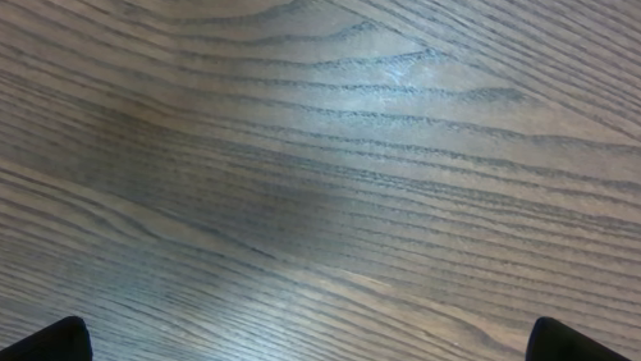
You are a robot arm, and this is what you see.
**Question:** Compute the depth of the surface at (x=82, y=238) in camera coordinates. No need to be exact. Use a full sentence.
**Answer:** The surface at (x=82, y=238) lies at roughly 20 cm from the camera.

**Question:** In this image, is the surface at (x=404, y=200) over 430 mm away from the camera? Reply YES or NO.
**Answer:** NO

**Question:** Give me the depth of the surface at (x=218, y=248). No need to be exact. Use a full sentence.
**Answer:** The surface at (x=218, y=248) lies at roughly 21 cm from the camera.

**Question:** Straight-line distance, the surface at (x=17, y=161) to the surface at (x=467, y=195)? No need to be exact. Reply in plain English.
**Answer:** Straight-line distance, the surface at (x=17, y=161) to the surface at (x=467, y=195): 23 cm.

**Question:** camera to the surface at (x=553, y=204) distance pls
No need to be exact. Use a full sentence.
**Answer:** Relative to the camera, the surface at (x=553, y=204) sits at a depth of 24 cm.

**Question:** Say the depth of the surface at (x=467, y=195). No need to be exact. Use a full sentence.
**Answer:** The depth of the surface at (x=467, y=195) is 23 cm.

